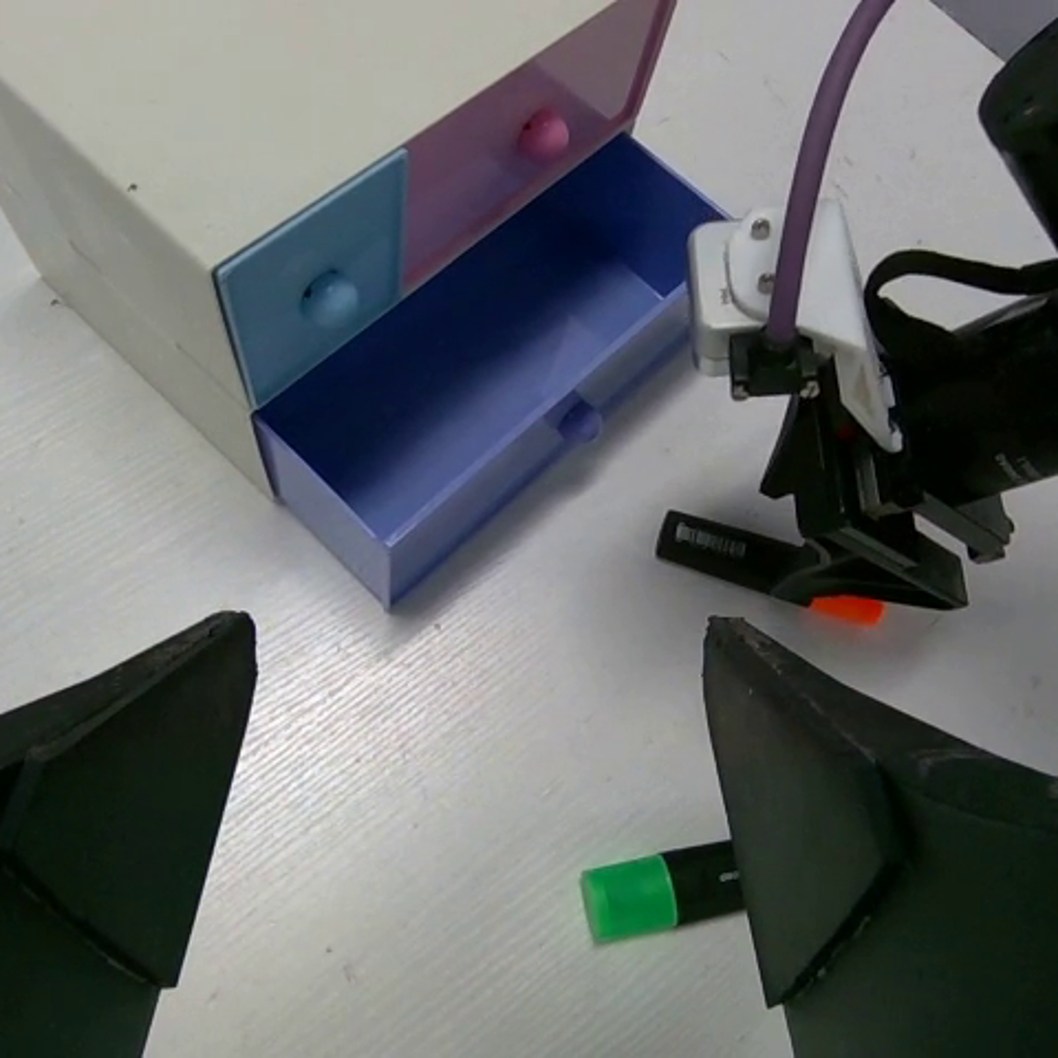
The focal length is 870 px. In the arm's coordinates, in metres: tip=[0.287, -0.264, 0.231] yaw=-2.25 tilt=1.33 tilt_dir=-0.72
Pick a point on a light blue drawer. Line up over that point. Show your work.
Light blue drawer: at (320, 287)
Going straight down, the gripper lands at: (413, 808)
Error right in the image ~ -0.043 m
Error up in the image ~ 0.147 m
Image right, in the arm's axes = (cos(yaw), sin(yaw)) = (cos(-2.25), sin(-2.25)) = (-0.628, -0.778)
Image up, in the arm's axes = (-sin(yaw), cos(yaw)) = (0.778, -0.628)
Move = error right * image right + error up * image up = -0.043 * (-0.628, -0.778) + 0.147 * (0.778, -0.628) = (0.141, -0.059) m
Goal = tip + move = (0.287, -0.264) + (0.141, -0.059) = (0.428, -0.323) m
Distance to move = sqrt(0.141**2 + (-0.059)**2) = 0.153 m
Lined up already (within 0.02 m)? 0.153 >= 0.02, so no
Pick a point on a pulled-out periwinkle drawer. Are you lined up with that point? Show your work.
Pulled-out periwinkle drawer: at (477, 378)
Going straight down, the gripper lands at: (413, 808)
Error right in the image ~ 0.021 m
Error up in the image ~ 0.201 m
Image right, in the arm's axes = (cos(yaw), sin(yaw)) = (cos(-2.25), sin(-2.25)) = (-0.628, -0.778)
Image up, in the arm's axes = (-sin(yaw), cos(yaw)) = (0.778, -0.628)
Move = error right * image right + error up * image up = 0.021 * (-0.628, -0.778) + 0.201 * (0.778, -0.628) = (0.143, -0.143) m
Goal = tip + move = (0.287, -0.264) + (0.143, -0.143) = (0.430, -0.407) m
Distance to move = sqrt(0.143**2 + (-0.143)**2) = 0.202 m
Lined up (within 0.02 m)? 0.202 >= 0.02, so no
